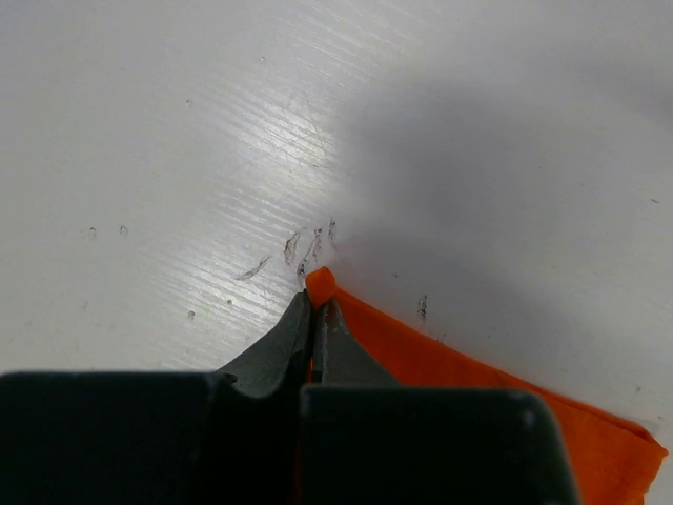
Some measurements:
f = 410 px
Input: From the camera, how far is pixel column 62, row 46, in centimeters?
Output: 14.2 cm
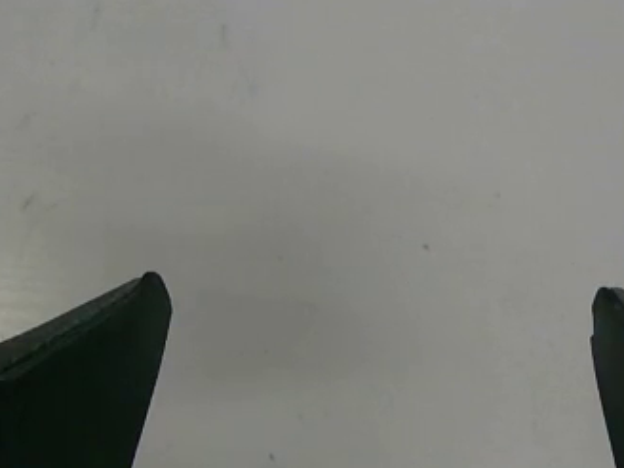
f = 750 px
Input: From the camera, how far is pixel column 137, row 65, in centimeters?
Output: 38.4 cm
